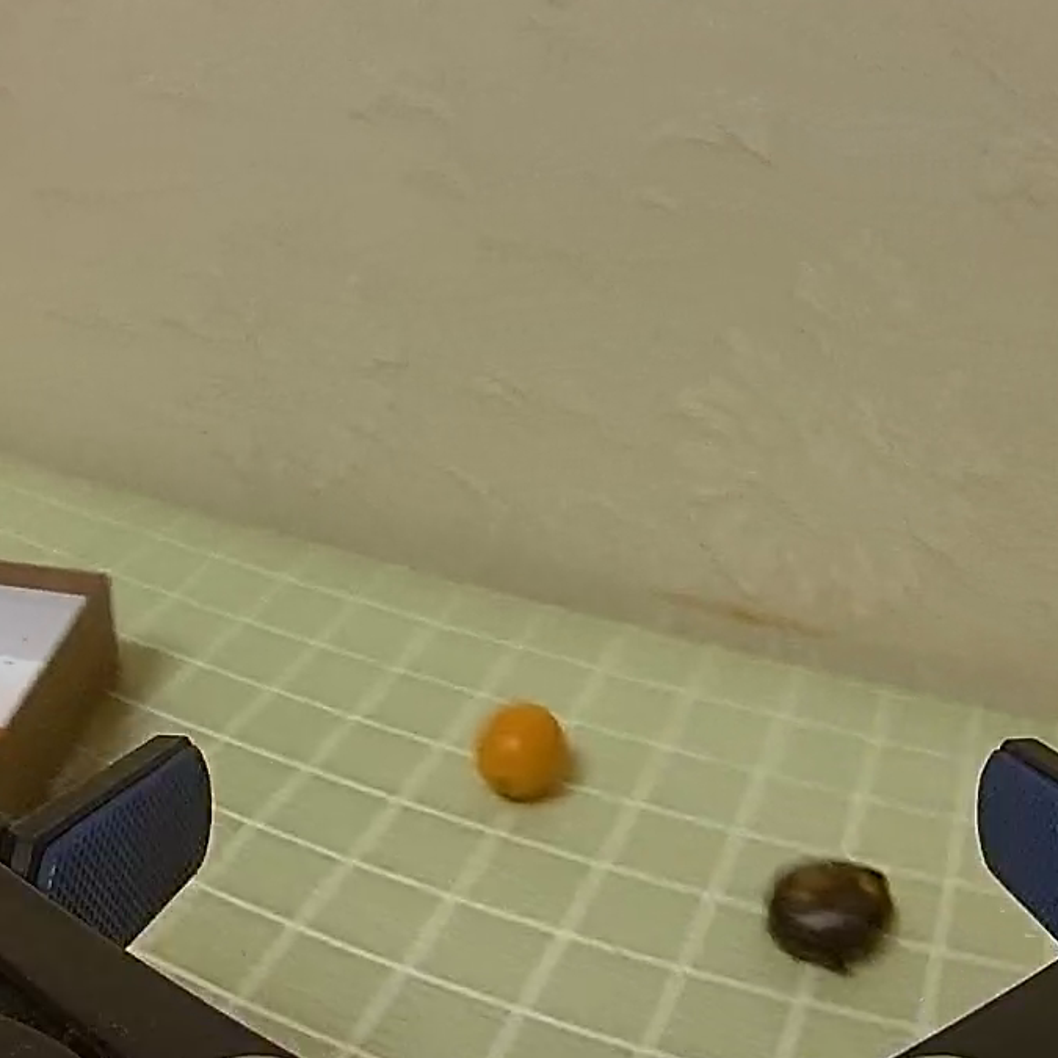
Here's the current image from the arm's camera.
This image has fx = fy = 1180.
Seen from the camera, the dark chestnut seen at (831, 916) lies at a depth of 0.330 metres.
To fit around the small orange fruit seen at (522, 751), the fingers should spread 0.035 metres.
